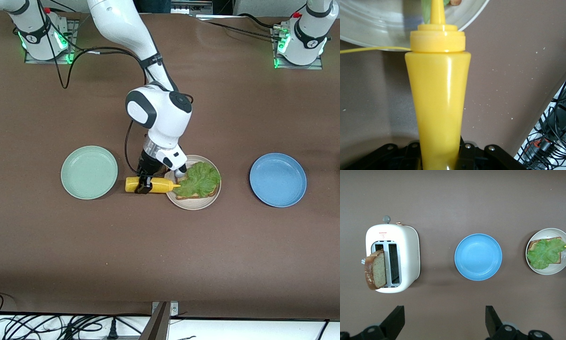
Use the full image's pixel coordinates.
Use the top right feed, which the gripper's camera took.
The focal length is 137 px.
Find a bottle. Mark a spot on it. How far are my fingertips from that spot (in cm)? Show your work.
Where the fingertips would meet: at (444, 135), depth ≈ 16.4 cm
Bottle: at (437, 106), depth ≈ 7.9 cm
Ahead = object depth − fingertip depth = 7.9 − 16.4 = -8.5 cm
Right of the fingertips ≈ 0.1 cm
Down from the fingertips ≈ -4.8 cm
Total distance = √(ahead² + right² + down²) = √((-8.5)² + 0.1² + (-4.8)²) = 9.8 cm
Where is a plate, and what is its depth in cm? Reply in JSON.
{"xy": [375, 28], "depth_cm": 12.4}
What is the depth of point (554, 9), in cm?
23.0
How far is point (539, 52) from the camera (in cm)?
27.3
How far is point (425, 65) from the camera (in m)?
0.072
